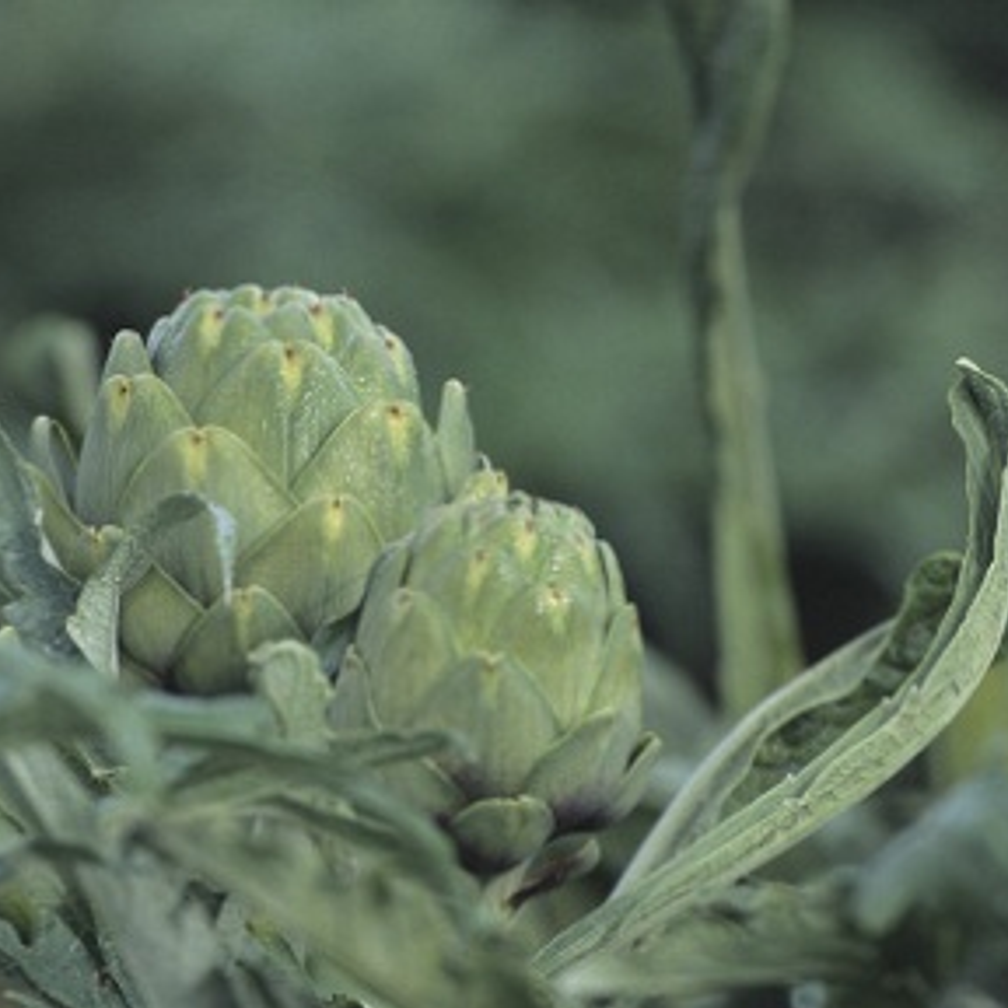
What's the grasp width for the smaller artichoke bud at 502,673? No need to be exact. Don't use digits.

Seven centimetres

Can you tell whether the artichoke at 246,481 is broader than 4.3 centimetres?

Yes

